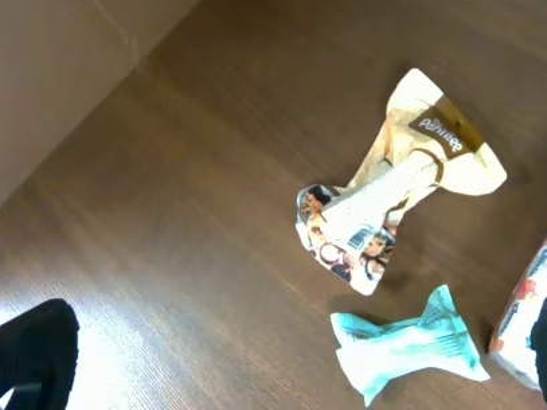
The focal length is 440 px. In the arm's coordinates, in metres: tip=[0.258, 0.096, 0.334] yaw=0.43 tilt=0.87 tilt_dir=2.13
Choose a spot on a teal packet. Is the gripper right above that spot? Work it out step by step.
Teal packet: at (385, 351)
Where the gripper would land: (375, 349)
Error right in the image: about 0.008 m
Error up in the image: about -0.002 m
Image right, in the arm's axes = (cos(yaw), sin(yaw)) = (cos(0.43), sin(0.43)) = (0.909, 0.417)
Image up, in the arm's axes = (-sin(yaw), cos(yaw)) = (-0.417, 0.909)
Move = error right * image right + error up * image up = 0.008 * (0.909, 0.417) + (-0.002) * (-0.417, 0.909) = (0.008, 0.002) m
Goal = tip + move = (0.258, 0.096) + (0.008, 0.002) = (0.266, 0.098) m
Distance to move = sqrt(0.008^2 + 0.002^2) = 0.008 m
Lined up (within 0.02 m)? 0.008 < 0.02, so yes
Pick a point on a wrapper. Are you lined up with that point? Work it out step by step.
Wrapper: at (430, 152)
Where the gripper would land: (375, 349)
Error right in the image: about 0.062 m
Error up in the image: about 0.179 m
Image right, in the arm's axes = (cos(yaw), sin(yaw)) = (cos(0.43), sin(0.43)) = (0.909, 0.417)
Image up, in the arm's axes = (-sin(yaw), cos(yaw)) = (-0.417, 0.909)
Move = error right * image right + error up * image up = 0.062 * (0.909, 0.417) + 0.179 * (-0.417, 0.909) = (-0.018, 0.189) m
Goal = tip + move = (0.258, 0.096) + (-0.018, 0.189) = (0.240, 0.285) m
Distance to move = sqrt((-0.018)^2 + 0.189^2) = 0.190 m
Lined up (within 0.02 m)? 0.190 >= 0.02, so no
